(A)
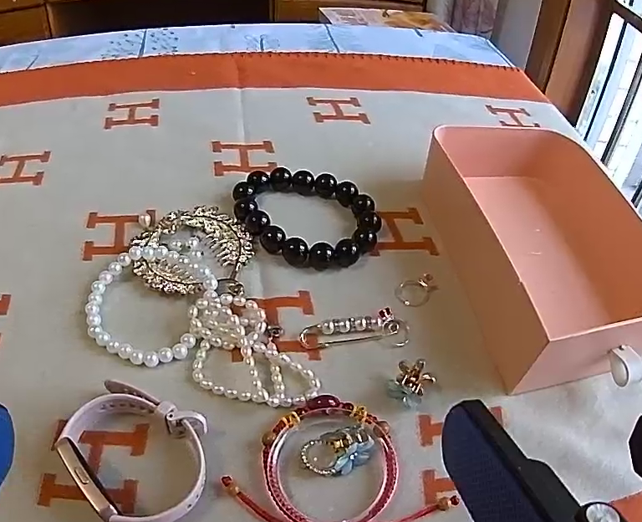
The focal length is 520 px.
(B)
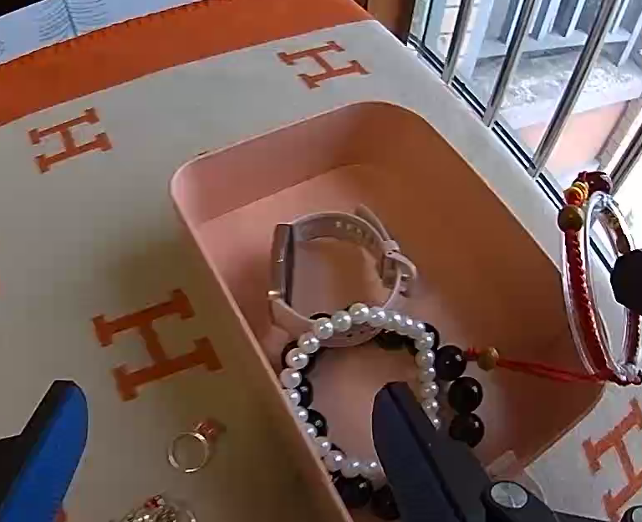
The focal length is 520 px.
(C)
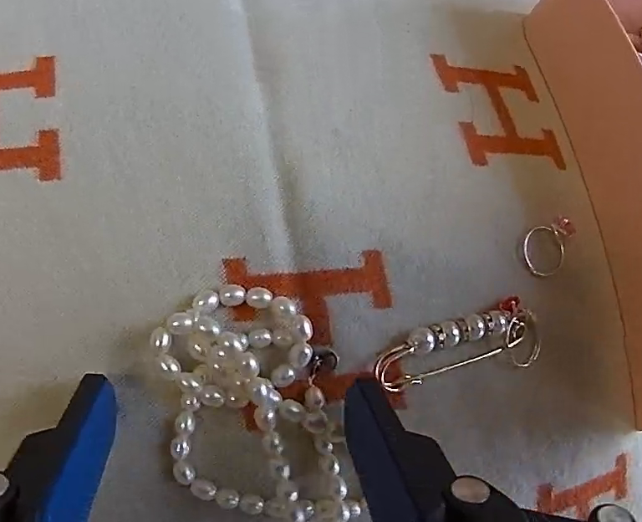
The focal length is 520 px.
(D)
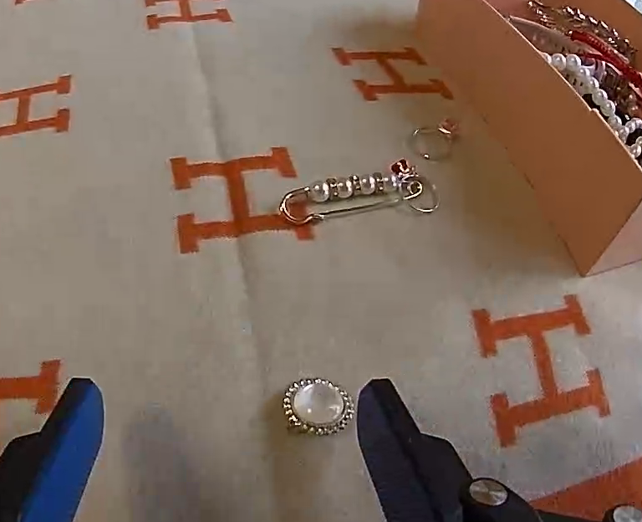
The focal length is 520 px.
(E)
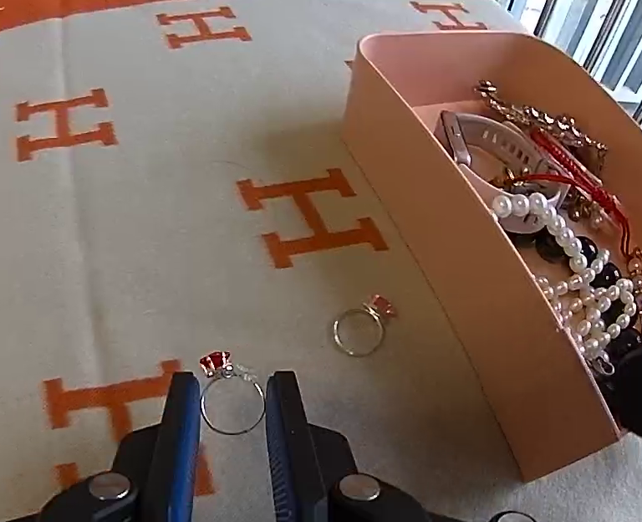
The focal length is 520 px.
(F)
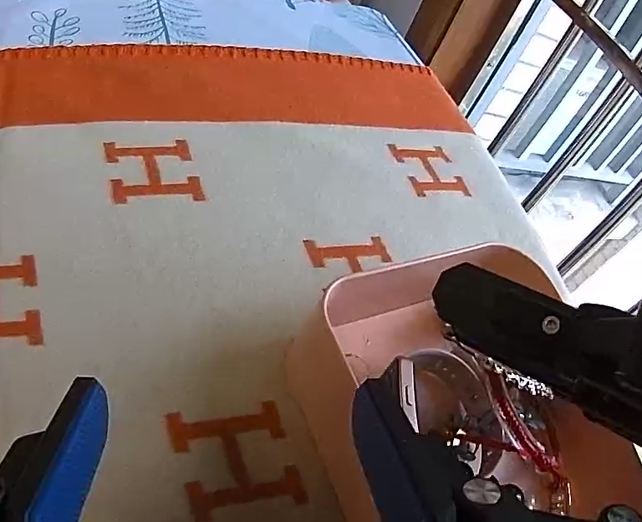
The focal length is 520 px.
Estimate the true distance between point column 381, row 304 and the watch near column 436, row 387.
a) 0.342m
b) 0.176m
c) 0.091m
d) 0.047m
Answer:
d
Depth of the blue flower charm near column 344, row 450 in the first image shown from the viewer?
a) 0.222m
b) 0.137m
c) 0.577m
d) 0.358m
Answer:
a
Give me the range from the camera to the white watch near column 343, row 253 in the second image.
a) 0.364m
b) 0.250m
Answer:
b
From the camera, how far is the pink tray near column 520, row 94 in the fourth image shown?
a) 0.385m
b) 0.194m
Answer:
b
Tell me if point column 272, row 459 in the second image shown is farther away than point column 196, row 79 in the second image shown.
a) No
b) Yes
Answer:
a
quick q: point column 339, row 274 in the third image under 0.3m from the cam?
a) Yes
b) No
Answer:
a
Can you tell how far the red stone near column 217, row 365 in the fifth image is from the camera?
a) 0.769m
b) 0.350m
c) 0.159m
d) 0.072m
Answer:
c
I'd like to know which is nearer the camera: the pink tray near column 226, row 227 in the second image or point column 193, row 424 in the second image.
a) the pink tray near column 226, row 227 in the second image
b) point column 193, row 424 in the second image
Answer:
b
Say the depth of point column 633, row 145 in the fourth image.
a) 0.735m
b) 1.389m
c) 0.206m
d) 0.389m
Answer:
c
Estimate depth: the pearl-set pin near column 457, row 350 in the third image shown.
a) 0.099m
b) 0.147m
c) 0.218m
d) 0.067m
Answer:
b
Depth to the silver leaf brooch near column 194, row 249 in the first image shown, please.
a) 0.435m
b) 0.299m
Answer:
b
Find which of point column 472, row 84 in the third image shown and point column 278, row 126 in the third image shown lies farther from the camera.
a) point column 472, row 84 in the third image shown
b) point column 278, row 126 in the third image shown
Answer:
a
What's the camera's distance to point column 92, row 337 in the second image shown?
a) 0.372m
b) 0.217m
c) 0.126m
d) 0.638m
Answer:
b
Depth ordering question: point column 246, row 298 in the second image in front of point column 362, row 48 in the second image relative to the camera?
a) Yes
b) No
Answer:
a
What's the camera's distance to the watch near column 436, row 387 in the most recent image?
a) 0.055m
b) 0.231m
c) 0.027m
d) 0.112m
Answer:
b
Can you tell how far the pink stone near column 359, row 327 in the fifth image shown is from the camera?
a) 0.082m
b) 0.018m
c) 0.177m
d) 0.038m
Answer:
c
